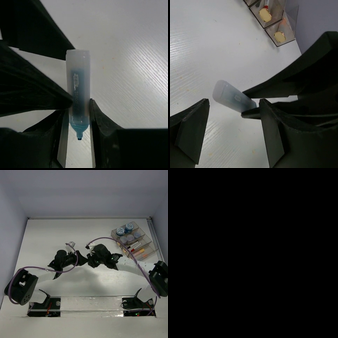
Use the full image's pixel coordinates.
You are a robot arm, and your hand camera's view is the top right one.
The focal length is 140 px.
Prompt: To grasp the stick at (231, 99), what opening width is needed in cm? Round it.
Response: 2 cm

Prompt: Report the depth value at the stick at (231, 99).
1) 67 cm
2) 146 cm
3) 31 cm
4) 14 cm
Response: 4

